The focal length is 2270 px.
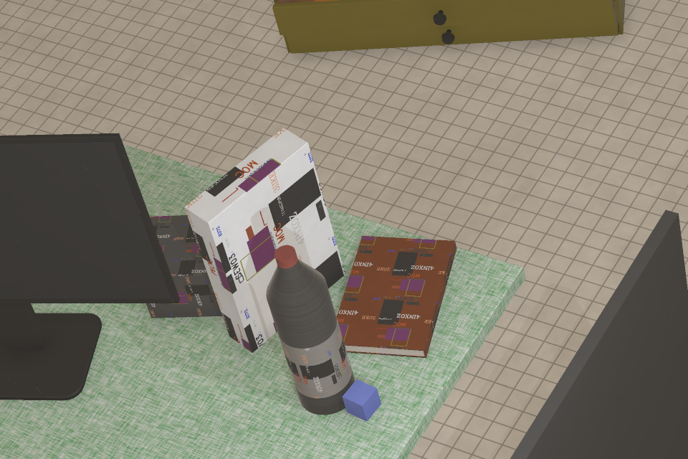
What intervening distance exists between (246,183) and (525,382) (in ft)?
3.41

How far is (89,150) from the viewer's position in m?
3.16

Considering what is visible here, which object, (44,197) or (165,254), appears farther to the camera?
(165,254)

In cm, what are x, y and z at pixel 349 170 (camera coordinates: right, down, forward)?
(1.1, -12.0, 462.0)

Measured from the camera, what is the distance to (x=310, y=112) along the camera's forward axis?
4760 mm

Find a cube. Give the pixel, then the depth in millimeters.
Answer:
(361, 400), 3319 millimeters

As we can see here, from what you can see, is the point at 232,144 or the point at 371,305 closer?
the point at 371,305

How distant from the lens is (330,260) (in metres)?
3.50

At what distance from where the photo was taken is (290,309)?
3.19 meters

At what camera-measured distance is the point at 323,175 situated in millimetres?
4625

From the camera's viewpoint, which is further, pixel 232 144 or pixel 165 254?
pixel 232 144

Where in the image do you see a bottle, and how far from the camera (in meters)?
[309,333], 3.229 meters

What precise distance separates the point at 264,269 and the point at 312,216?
0.360ft

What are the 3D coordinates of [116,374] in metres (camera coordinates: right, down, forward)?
(-0.351, 0.224, 3.495)

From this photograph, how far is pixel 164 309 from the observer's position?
3.54 metres

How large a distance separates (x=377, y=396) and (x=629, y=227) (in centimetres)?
117.2

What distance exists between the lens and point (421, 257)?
138.41 inches

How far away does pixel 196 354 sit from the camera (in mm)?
3492

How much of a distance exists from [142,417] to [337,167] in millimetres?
1308
